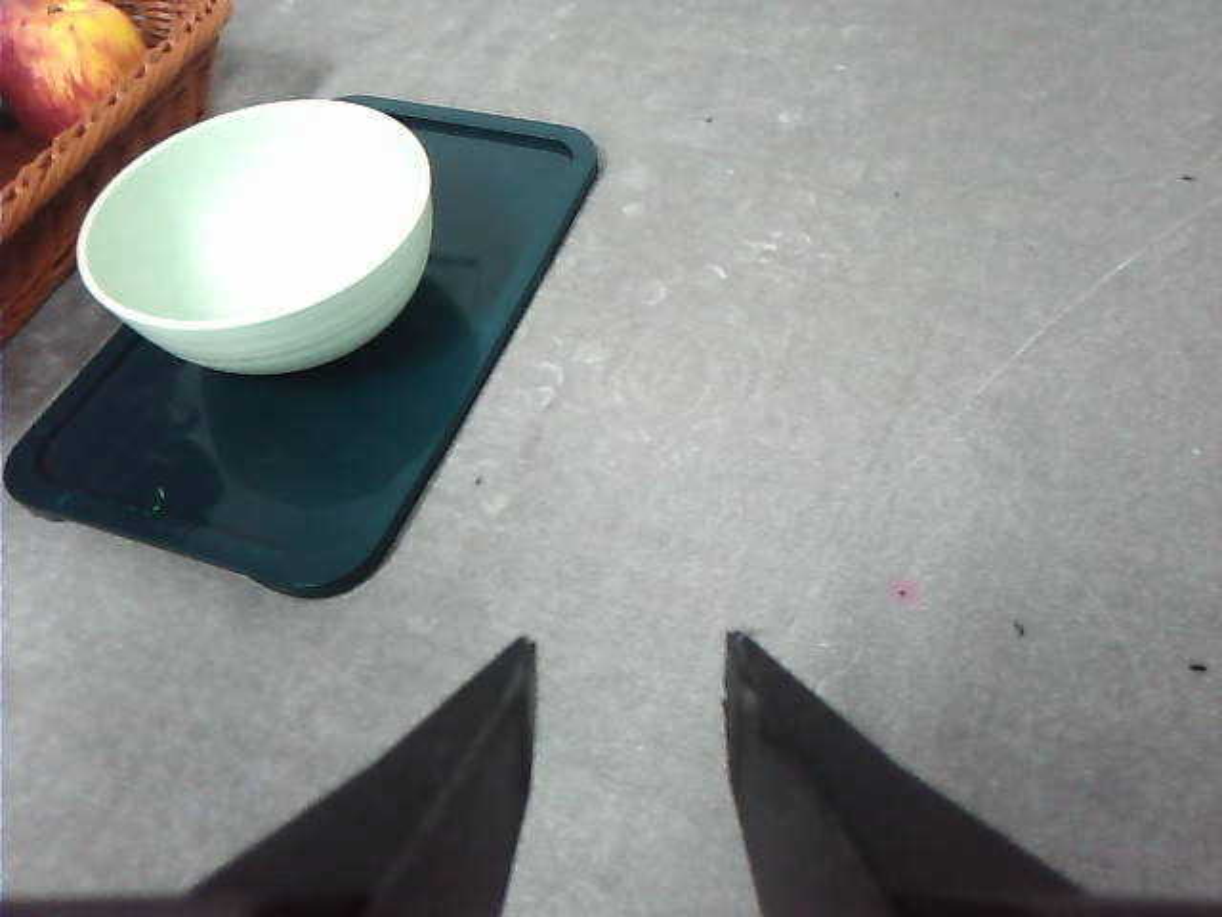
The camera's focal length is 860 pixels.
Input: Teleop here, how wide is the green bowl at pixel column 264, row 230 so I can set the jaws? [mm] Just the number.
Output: 130
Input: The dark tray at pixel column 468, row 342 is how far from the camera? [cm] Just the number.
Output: 36.2
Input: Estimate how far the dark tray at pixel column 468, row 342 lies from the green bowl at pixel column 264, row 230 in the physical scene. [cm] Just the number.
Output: 11.0
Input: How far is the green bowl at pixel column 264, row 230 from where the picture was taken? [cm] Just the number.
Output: 38.4
